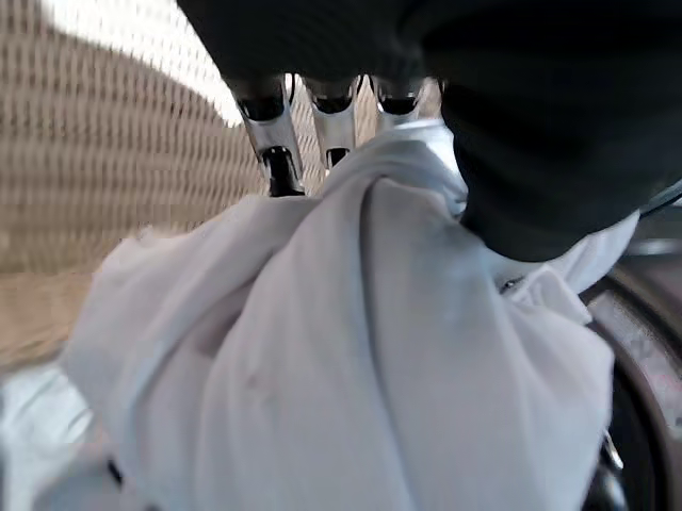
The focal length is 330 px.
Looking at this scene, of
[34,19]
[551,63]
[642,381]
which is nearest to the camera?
[551,63]

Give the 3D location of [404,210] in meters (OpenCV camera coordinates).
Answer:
(0.014, -0.016, 0.081)

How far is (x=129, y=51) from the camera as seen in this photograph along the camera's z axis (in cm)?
22.1

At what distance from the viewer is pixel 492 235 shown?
0.08 m

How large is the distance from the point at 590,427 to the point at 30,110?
12.16 inches

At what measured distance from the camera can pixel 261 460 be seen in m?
0.07

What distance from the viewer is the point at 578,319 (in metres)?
0.11

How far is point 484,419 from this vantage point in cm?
6.6

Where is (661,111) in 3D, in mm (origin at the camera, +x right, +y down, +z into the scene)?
(41, -22, 44)

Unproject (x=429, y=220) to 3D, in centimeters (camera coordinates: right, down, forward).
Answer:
(2.0, -1.3, 8.1)

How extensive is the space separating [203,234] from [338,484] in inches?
2.93

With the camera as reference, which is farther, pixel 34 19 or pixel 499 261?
pixel 34 19

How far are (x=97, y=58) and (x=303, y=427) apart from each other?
26.7 centimetres

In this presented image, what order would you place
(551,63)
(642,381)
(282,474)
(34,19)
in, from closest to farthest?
(551,63) → (282,474) → (34,19) → (642,381)

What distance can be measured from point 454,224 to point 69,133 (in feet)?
0.86

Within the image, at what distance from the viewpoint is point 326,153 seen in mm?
150

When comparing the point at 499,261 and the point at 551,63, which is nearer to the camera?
the point at 551,63

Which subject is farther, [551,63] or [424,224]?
[424,224]

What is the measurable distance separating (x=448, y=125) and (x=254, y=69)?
4.4 centimetres

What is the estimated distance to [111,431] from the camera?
0.255 feet

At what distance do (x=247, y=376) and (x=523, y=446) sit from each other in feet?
0.19

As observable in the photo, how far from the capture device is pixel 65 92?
20.9cm

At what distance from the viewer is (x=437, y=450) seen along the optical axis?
0.07 meters
